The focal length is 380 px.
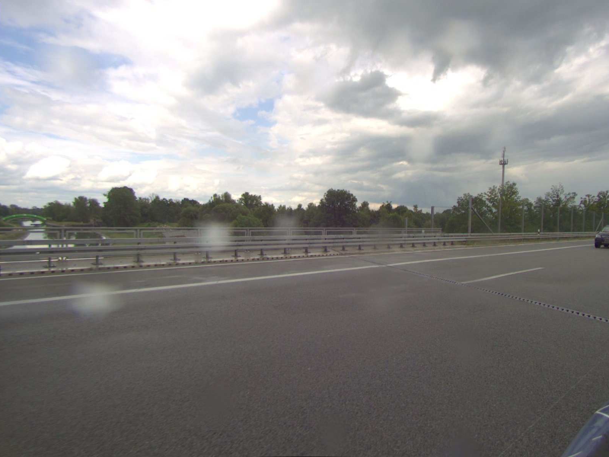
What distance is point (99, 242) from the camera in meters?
13.7

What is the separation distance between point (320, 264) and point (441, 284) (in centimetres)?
516

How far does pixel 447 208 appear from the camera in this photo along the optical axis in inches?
1241

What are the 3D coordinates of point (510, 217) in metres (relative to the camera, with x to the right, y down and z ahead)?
(40.07, -2.12, 73.57)

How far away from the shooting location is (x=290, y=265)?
13075mm

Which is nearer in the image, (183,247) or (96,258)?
(96,258)

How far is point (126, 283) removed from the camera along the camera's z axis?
29.3 ft

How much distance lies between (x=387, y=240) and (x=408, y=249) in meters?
1.36

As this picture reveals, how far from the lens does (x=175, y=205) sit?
7.39 metres

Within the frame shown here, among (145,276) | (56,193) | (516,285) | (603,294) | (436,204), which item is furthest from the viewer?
(436,204)

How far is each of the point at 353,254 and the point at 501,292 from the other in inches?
393

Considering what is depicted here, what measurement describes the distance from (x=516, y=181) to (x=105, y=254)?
84.2 m

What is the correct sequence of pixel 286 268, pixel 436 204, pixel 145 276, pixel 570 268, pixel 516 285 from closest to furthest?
pixel 516 285
pixel 145 276
pixel 286 268
pixel 570 268
pixel 436 204

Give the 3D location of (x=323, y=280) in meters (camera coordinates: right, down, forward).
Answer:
(0.48, 1.28, 9.64)

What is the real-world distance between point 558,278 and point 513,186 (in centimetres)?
7881

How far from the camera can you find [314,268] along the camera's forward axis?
12190 millimetres

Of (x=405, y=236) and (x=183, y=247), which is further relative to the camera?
(x=405, y=236)

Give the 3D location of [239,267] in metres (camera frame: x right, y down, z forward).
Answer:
(-2.12, 1.23, 12.31)

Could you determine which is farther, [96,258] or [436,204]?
[436,204]

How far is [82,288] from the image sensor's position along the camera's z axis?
8.27 meters

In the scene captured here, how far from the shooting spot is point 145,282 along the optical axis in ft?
29.8

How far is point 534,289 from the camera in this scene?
864 cm

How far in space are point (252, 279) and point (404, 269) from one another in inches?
206
